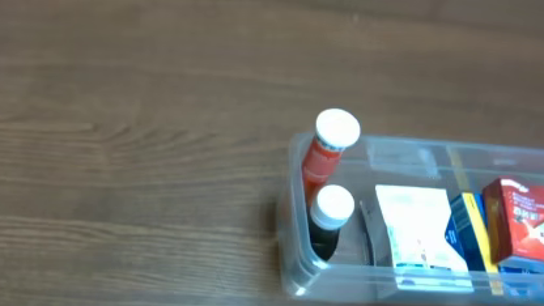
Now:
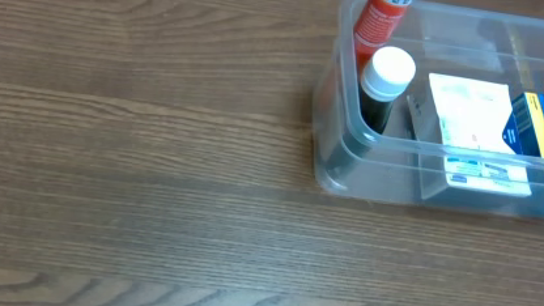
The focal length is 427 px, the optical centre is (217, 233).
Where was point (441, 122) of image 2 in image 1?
[388, 230]
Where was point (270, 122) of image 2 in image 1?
[238, 233]
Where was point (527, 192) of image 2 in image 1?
[470, 289]
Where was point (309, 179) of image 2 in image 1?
[276, 286]
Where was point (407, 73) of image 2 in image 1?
[348, 210]
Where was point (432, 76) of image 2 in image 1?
[378, 187]
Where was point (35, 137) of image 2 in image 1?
[28, 265]
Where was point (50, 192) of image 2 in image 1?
out of view
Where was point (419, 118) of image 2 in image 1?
[371, 223]
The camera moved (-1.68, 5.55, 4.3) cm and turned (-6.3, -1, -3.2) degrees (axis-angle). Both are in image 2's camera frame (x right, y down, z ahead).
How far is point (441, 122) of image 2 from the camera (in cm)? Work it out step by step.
Match in image 1: (388, 230)
Lens distortion: small
Without the rotation = (388, 230) rotated by (6.3, 1, 3.2) degrees = (399, 193)
Shift in y = 193 - 122 = 71 px
Pixels from centre = 193 - 233 = -40 px
Depth = (focal length * move down - pixels from centre * move ahead) / shift = (427 * 5.55 - (-40) * 4.3) / 71 = (2369.85 - (-172)) / 71 = 2541.85 / 71 = 35.8 cm
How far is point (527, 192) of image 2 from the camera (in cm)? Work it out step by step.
Match in image 1: (470, 289)
Lens distortion: small
Without the rotation = (470, 289) rotated by (6.3, 1, 3.2) degrees = (475, 256)
Shift in y = 256 - 192 = 64 px
Pixels from centre = 256 - 233 = 23 px
Depth = (focal length * move down - pixels from centre * move ahead) / shift = (427 * 5.55 - 23 * 4.3) / 64 = (2369.85 - 98.9) / 64 = 2270.95 / 64 = 35.5 cm
